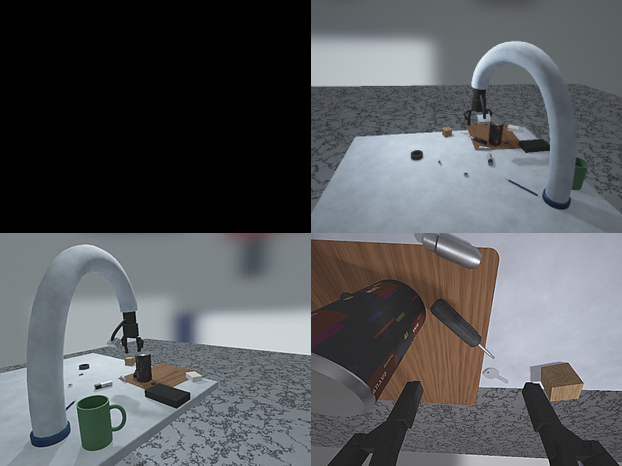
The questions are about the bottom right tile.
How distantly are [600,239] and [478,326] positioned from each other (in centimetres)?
13.6

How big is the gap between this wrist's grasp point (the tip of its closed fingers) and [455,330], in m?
0.080

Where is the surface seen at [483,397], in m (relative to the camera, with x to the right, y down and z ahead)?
(0.222, 0.641, 1.764)

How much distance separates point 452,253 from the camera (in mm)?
115

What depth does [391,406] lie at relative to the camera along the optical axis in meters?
2.041

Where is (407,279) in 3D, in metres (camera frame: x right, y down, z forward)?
(-0.065, -0.077, 0.147)

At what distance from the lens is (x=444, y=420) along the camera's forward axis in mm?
2296

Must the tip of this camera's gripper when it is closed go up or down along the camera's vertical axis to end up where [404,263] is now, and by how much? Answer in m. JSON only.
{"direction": "up", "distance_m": 0.117}

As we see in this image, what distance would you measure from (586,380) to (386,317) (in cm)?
32.2

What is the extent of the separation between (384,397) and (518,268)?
0.365m

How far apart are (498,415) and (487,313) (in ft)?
7.328

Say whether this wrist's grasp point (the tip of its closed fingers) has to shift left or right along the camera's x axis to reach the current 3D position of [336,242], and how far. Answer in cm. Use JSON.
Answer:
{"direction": "left", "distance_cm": 13.1}

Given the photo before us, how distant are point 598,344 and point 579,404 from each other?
7.108 feet

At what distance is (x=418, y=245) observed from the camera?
127mm

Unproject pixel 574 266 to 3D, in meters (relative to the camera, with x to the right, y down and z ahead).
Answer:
(0.107, -0.083, 0.132)

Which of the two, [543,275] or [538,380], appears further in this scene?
[538,380]

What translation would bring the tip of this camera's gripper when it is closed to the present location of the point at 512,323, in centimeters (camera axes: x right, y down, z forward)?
(5.7, -6.3, 7.2)

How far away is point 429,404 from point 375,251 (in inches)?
81.81

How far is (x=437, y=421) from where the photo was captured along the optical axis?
234.2 centimetres

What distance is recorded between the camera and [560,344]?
19.3cm

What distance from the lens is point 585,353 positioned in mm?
202

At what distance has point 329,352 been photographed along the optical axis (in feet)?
0.211

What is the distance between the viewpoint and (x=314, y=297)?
0.164m

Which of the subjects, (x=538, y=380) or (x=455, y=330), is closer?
(x=455, y=330)
